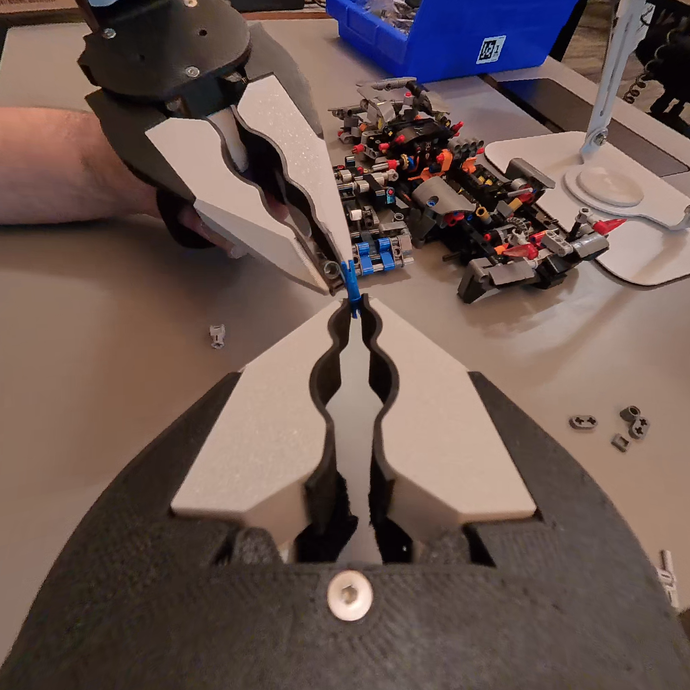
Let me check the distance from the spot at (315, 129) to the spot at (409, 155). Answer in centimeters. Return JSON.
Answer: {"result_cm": 19.8}
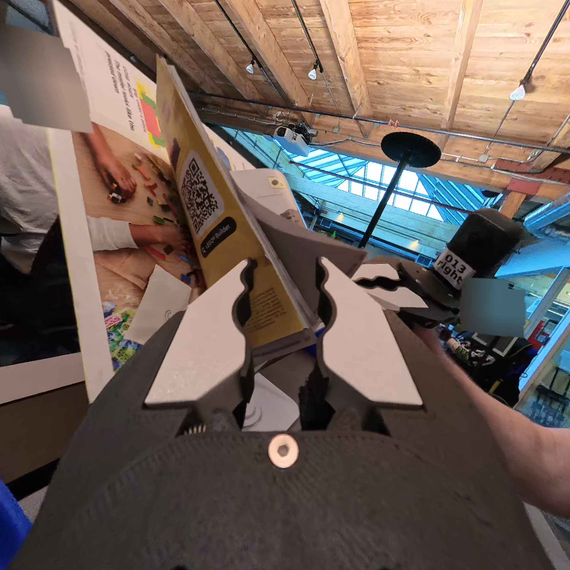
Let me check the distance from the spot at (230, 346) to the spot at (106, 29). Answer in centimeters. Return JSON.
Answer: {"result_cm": 759.7}
